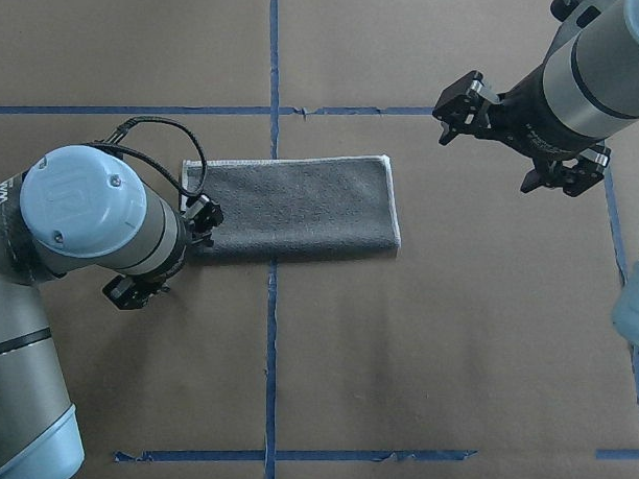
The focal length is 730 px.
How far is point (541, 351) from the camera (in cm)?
79.5
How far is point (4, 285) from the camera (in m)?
0.524
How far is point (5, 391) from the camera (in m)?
0.512
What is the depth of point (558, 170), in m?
0.665
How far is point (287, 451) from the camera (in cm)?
75.9
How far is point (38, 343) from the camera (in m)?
0.534
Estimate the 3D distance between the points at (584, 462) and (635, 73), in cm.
47.5
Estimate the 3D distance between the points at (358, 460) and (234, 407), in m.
0.141
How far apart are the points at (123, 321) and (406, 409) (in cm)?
32.0
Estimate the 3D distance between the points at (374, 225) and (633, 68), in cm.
41.3
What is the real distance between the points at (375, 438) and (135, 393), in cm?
25.9
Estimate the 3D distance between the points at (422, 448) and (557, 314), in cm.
21.4
